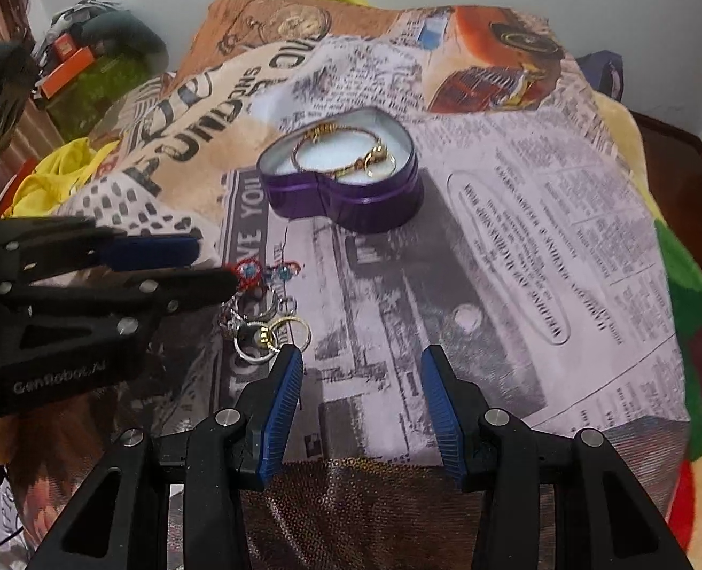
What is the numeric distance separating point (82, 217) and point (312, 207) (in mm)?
140

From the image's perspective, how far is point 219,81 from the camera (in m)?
0.316

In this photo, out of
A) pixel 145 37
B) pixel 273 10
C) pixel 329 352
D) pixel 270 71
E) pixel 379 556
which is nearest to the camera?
pixel 379 556

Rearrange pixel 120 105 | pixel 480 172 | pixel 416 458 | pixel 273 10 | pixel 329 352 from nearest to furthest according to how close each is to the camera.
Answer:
pixel 416 458, pixel 329 352, pixel 480 172, pixel 273 10, pixel 120 105

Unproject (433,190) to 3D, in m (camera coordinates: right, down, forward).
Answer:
(0.052, -0.060, 0.201)

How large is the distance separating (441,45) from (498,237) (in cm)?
50.0

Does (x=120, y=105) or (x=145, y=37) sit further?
(x=145, y=37)

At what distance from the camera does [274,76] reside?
0.296m

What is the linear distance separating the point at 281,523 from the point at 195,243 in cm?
14.2

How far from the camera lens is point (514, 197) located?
0.185m

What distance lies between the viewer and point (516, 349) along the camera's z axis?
5.02 inches

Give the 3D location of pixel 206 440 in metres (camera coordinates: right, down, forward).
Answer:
(-0.033, 0.036, 0.064)

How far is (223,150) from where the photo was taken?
24.2 cm

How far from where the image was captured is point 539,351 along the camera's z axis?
124 mm

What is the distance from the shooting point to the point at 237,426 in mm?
71

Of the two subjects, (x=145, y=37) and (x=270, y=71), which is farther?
(x=145, y=37)

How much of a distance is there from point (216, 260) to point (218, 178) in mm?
84

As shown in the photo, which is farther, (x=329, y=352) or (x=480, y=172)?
(x=480, y=172)

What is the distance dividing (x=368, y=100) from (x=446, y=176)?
117mm

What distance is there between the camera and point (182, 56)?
1.224 meters

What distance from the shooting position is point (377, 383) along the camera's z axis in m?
0.132

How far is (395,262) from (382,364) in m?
0.056

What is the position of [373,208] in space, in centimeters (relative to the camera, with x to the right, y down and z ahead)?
(1.2, -4.0, 17.2)
